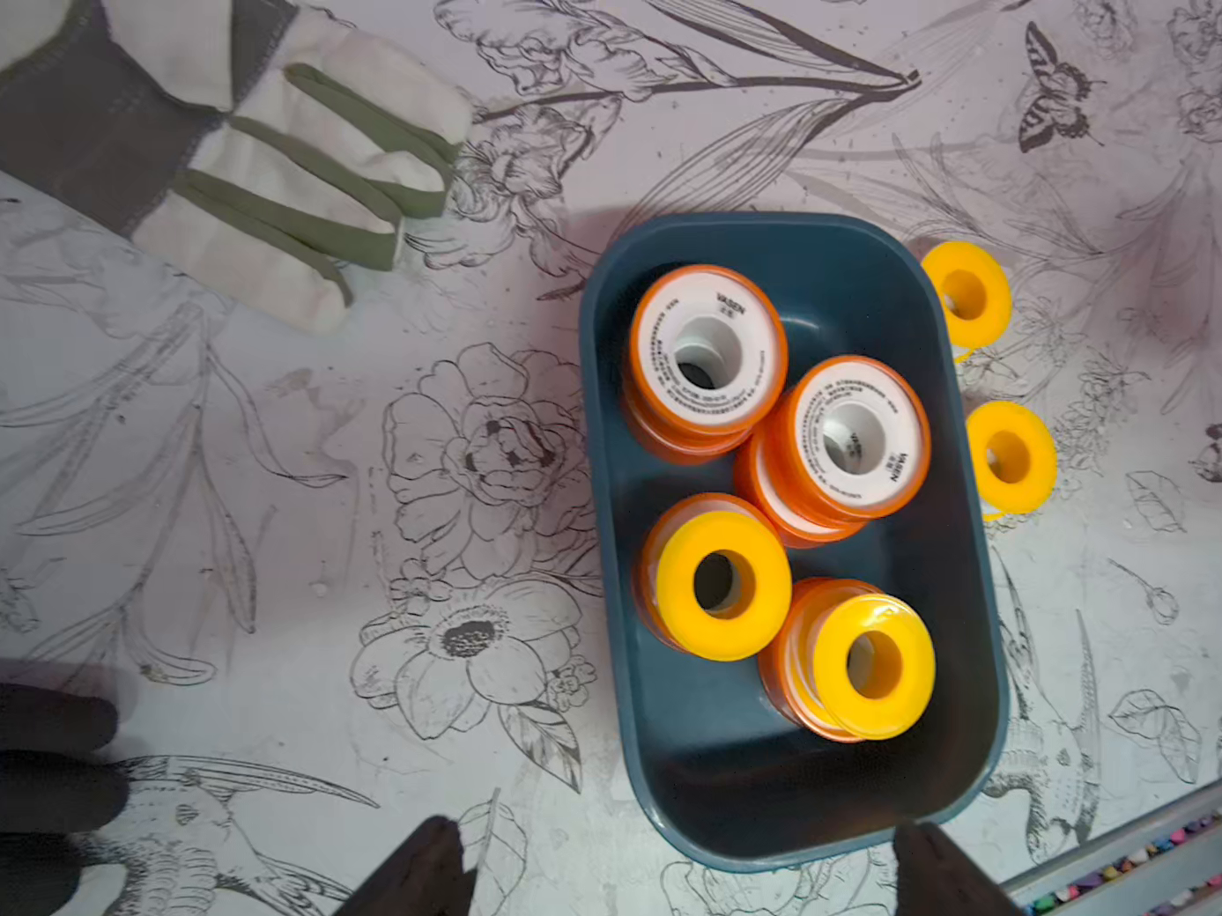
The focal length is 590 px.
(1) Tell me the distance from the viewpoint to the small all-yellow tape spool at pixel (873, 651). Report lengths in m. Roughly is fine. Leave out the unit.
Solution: 0.27
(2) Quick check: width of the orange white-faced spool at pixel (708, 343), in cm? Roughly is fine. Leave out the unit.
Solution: 7
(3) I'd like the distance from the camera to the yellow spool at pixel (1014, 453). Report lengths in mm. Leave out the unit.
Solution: 326
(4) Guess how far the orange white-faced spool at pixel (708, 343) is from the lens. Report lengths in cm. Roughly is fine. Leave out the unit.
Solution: 28
